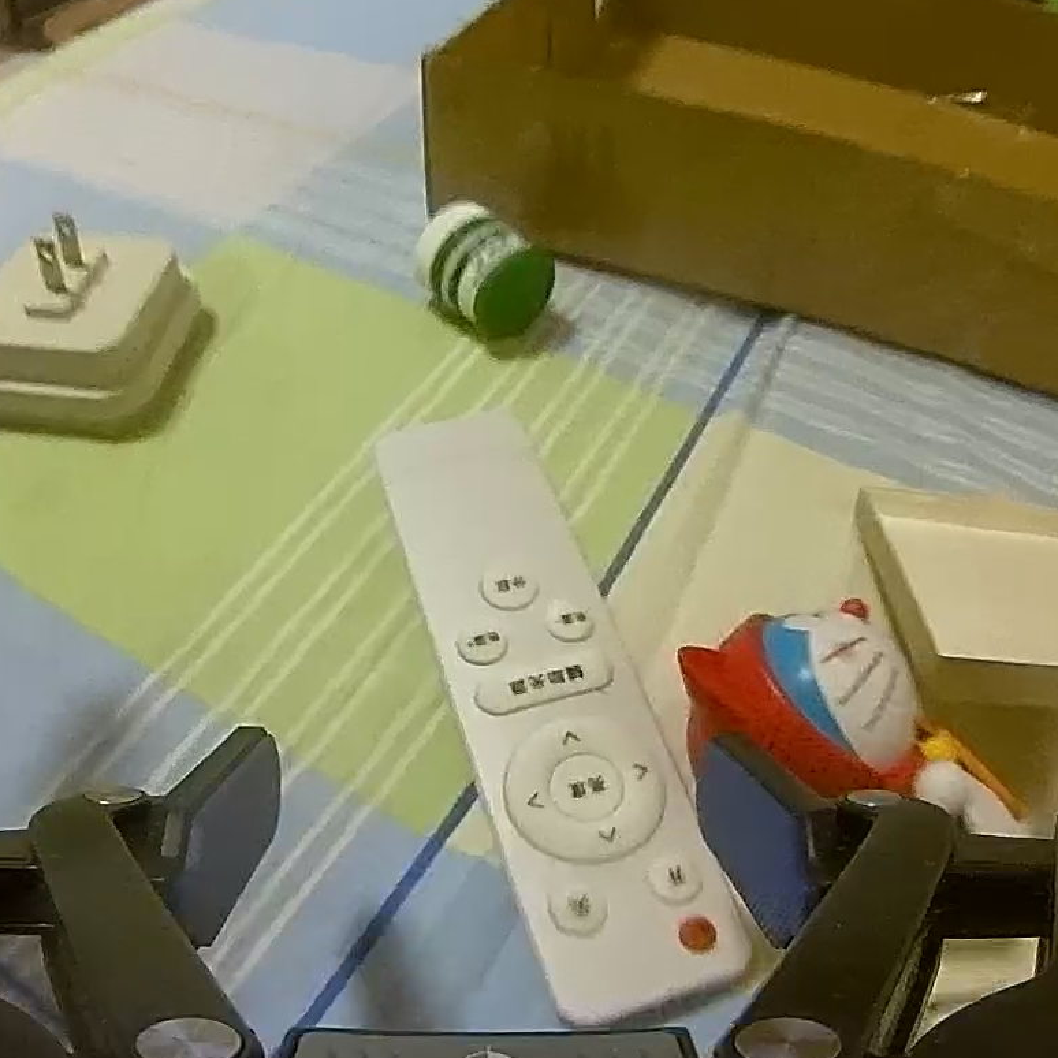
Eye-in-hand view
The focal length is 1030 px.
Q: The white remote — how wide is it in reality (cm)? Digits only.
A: 3.7
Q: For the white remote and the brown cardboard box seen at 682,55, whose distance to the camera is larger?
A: brown cardboard box
